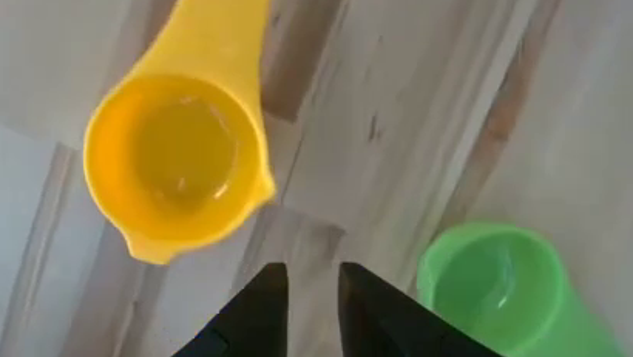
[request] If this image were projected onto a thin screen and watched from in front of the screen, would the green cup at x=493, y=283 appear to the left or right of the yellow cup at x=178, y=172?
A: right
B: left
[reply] A: right
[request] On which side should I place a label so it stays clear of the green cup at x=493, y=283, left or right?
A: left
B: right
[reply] A: left
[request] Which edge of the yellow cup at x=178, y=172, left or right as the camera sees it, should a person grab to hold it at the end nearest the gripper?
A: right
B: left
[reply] A: right
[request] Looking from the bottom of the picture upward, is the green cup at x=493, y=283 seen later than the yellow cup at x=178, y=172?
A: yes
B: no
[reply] B: no
